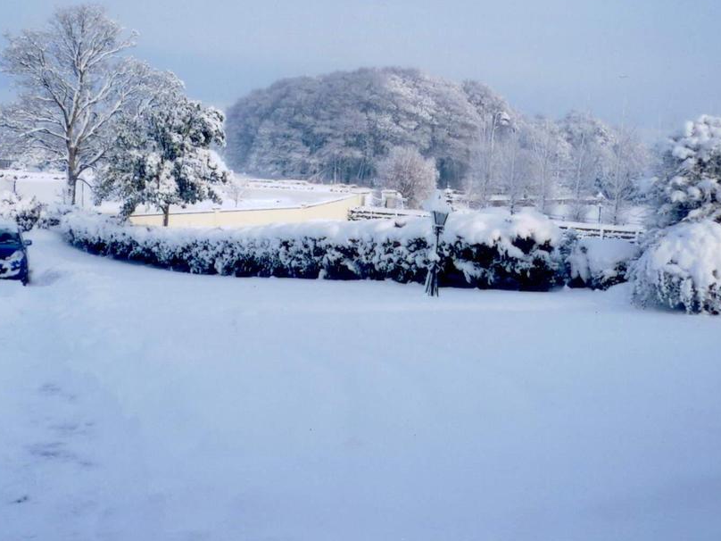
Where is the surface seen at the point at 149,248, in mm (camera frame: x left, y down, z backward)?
(6057, -626, -18224)

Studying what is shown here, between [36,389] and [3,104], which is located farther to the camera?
[3,104]

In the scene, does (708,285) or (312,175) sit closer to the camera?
(708,285)

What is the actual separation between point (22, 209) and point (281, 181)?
115 ft

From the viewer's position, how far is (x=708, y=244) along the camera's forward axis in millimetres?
9126

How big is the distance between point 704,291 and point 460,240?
14.9ft

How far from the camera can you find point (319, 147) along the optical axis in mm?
64800

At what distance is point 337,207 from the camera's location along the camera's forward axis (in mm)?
39305

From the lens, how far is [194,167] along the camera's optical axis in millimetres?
21801

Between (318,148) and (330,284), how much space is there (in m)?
53.2

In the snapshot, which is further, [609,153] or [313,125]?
[313,125]

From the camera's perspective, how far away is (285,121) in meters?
65.8

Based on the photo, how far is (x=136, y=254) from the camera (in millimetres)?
18882

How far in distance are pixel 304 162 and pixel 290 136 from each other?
10.0 ft

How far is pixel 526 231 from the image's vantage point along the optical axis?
39.8ft

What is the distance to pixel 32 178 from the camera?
144 feet

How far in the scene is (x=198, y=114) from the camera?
2156cm

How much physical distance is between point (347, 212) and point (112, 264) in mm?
22635

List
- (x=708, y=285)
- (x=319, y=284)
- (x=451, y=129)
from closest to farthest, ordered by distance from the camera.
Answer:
(x=708, y=285) → (x=319, y=284) → (x=451, y=129)

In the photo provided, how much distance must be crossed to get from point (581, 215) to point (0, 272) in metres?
32.7

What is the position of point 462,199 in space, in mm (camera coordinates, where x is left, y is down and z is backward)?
(-7604, -5292, -48000)

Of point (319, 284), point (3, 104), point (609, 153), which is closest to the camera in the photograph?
point (319, 284)

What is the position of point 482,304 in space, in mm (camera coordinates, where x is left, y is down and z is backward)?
(-1908, 540, -10117)
